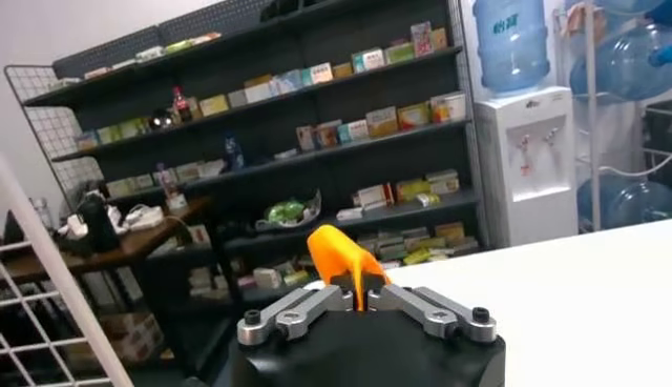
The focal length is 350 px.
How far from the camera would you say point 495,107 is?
4.641 feet

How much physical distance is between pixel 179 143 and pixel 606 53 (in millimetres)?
2145

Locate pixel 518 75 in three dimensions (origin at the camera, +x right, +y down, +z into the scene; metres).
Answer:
(0.751, -0.500, 1.429)

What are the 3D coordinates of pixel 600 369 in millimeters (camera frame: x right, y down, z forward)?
(275, 182, 359)

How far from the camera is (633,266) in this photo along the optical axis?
1.575ft

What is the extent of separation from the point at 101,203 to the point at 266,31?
100.8 centimetres

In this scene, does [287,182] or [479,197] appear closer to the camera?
[479,197]

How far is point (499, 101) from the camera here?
1463mm

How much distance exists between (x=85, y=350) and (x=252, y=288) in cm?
87.1

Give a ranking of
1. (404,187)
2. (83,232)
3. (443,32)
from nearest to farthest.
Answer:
(83,232), (443,32), (404,187)

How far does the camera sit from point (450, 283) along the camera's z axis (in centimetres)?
55.4

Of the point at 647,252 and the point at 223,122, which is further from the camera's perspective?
the point at 223,122

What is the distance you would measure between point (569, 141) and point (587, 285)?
3.914 feet

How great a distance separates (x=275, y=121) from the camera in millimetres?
1928

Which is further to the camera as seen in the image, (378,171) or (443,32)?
(378,171)

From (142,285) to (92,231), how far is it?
278 millimetres

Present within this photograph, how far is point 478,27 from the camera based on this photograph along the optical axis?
1.433 meters

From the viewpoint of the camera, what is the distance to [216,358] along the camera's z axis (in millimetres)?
1710

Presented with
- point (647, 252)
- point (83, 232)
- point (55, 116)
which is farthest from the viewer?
point (55, 116)

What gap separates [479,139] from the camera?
1677 millimetres

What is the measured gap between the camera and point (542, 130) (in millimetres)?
1419

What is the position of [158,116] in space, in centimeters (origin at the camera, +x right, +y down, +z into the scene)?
(-95.4, -41.9, 181.6)

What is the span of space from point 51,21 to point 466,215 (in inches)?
101.48
